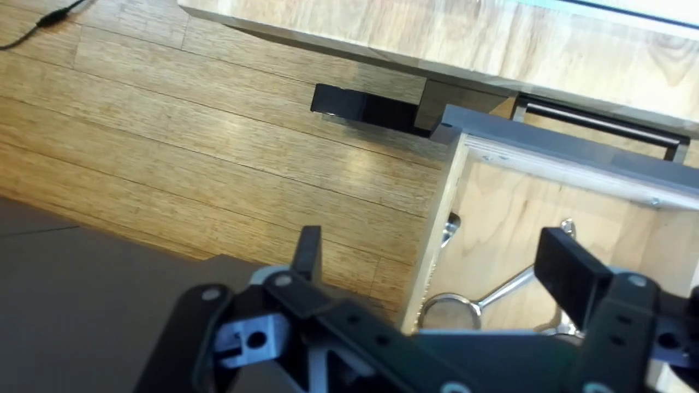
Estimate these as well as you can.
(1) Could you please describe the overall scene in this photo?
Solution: The camera looks down past a black gripper at an open wooden drawer with a dark front, which holds a few shiny metal utensils. Around it are a light wood plank floor, a wooden surface along the top, and a dark area at the lower left.
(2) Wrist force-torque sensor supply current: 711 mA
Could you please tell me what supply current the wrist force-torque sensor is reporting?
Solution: The wrist force-torque sensor reports a supply current of 711 mA.
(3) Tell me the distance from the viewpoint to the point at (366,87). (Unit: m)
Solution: The camera is 1.19 m from the point at (366,87).
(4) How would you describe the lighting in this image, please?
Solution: Bright, with some glare on the floor
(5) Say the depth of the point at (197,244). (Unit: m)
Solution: It's about 1.27 m away.
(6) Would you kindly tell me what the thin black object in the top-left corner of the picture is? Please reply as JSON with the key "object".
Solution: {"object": "black cable"}
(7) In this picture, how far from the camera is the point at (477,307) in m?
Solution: The camera is 0.49 m from the point at (477,307).
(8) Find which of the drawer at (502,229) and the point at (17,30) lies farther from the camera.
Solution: The point at (17,30) is the farther one.
